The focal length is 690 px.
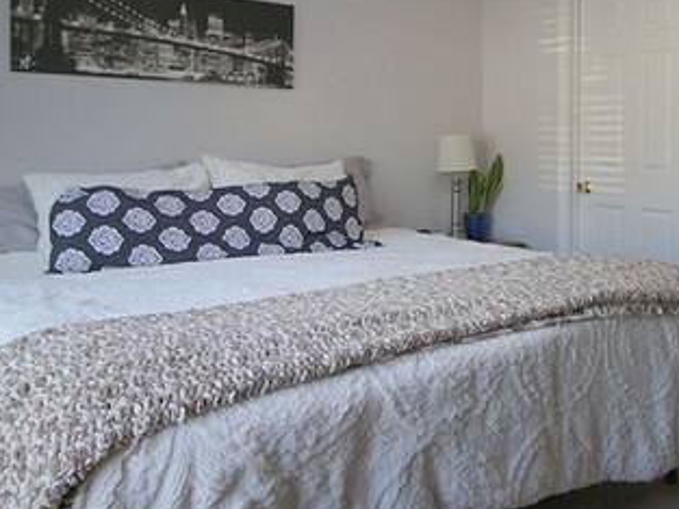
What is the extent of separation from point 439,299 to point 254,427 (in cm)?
61

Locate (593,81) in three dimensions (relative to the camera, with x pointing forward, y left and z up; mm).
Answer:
(3399, -1344, 917)

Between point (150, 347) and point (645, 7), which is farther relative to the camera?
point (645, 7)

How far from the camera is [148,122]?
3.21 metres

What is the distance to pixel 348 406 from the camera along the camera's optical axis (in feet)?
4.84

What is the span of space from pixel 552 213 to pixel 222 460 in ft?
9.28

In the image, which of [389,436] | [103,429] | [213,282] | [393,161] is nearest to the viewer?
[103,429]

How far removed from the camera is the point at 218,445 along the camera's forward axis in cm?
135

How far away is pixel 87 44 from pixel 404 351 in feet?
7.13

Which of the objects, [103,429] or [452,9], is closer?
[103,429]

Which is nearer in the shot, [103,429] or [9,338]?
[103,429]

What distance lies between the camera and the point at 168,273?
2.44m

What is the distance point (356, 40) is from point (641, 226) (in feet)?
5.87

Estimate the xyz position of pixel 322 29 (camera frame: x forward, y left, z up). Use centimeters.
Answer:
(353, 9, 118)

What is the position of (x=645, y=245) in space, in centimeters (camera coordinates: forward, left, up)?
(323, -152, 4)

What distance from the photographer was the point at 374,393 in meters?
1.51

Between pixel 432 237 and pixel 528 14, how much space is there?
60.0 inches

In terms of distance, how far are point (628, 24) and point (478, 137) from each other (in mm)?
1207

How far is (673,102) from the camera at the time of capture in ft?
9.78

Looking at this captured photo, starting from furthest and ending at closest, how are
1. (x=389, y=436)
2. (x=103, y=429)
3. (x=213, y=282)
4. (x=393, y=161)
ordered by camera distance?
(x=393, y=161)
(x=213, y=282)
(x=389, y=436)
(x=103, y=429)

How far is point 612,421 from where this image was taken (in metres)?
1.91

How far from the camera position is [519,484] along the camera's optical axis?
1.73 m

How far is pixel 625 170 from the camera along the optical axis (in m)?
3.29
